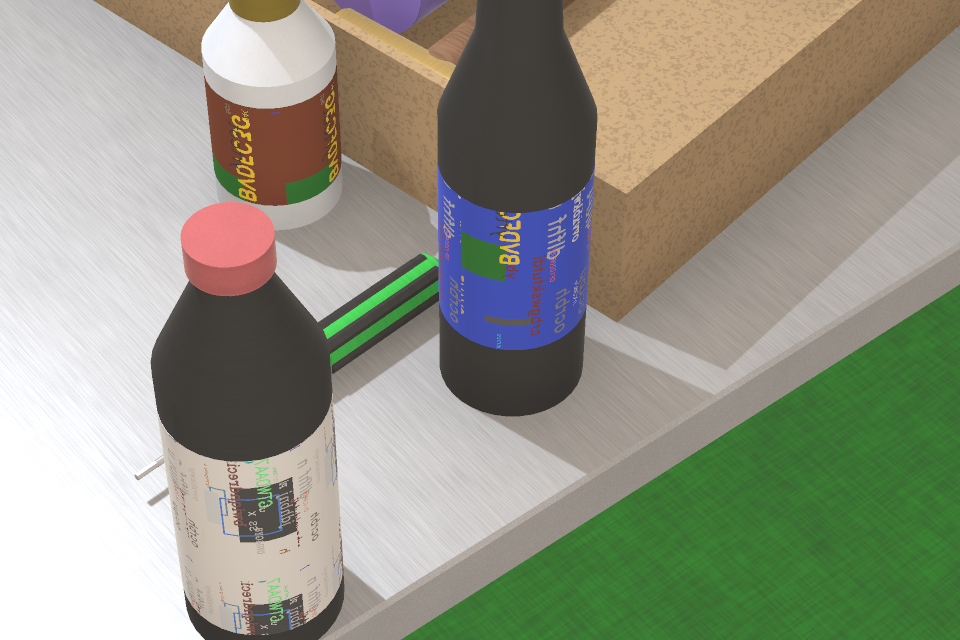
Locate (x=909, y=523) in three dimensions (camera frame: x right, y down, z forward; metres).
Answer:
(0.366, 0.174, 1.915)

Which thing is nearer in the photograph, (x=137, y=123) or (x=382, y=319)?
(x=382, y=319)

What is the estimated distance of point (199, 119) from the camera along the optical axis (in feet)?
3.422

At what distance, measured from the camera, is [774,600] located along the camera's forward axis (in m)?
1.858

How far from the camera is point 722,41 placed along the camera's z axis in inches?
42.51

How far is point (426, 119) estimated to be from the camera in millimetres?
966

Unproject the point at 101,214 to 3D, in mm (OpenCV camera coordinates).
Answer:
(-168, -47, 999)

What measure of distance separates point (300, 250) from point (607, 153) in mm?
150

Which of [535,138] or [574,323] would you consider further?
[574,323]

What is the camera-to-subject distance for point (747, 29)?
1.086 metres

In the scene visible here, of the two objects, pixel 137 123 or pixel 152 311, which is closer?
pixel 152 311

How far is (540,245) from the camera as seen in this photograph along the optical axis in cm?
84.9

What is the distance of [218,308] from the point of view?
2.374ft

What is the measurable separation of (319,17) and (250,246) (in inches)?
10.21

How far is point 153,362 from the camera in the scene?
75.4 cm

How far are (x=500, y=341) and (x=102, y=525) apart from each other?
172mm

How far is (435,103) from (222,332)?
256mm

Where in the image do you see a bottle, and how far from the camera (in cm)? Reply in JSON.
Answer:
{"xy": [248, 438], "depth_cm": 74.4}
